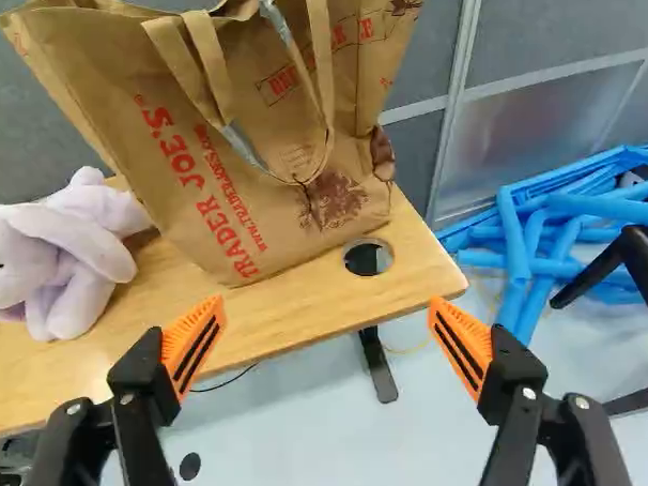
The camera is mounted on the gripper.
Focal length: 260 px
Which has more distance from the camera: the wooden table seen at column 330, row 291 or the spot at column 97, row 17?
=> the wooden table seen at column 330, row 291
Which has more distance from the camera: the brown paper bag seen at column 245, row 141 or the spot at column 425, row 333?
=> the spot at column 425, row 333
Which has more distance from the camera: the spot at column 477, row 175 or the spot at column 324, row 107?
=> the spot at column 477, row 175
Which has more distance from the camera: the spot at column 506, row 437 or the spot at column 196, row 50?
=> the spot at column 196, row 50
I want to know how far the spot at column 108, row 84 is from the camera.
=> approx. 21.9 cm
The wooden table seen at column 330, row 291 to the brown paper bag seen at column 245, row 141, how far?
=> approx. 21.9 cm
